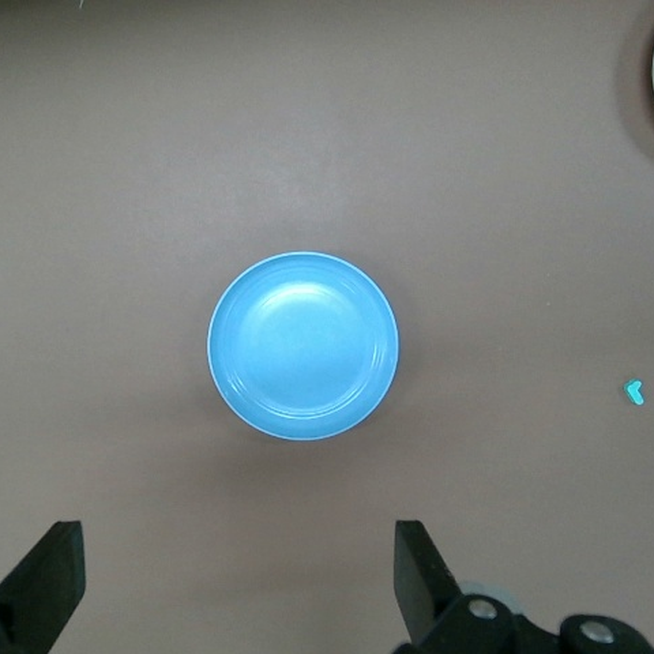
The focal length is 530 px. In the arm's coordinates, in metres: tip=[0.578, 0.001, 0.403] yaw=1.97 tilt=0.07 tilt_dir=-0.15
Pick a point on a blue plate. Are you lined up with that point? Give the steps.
Blue plate: pixel (301, 344)
Going straight down, the gripper lands at: (278, 335)
Error right in the image ≈ 0.024 m
Error up in the image ≈ -0.009 m
Image right, in the arm's axes = (cos(yaw), sin(yaw)) = (cos(1.97), sin(1.97)) = (-0.389, 0.921)
Image up, in the arm's axes = (-sin(yaw), cos(yaw)) = (-0.921, -0.389)
Move = error right · image right + error up · image up = 0.024 · (-0.389, 0.921) + (-0.009) · (-0.921, -0.389) = (-0.001, 0.026) m
Goal = tip + move = (0.578, 0.001) + (-0.001, 0.026) = (0.577, 0.027) m
Length of the move = √((-0.001)² + 0.026²) = 0.026 m
Lined up (within 0.02 m)? 0.026 ≥ 0.02, so no
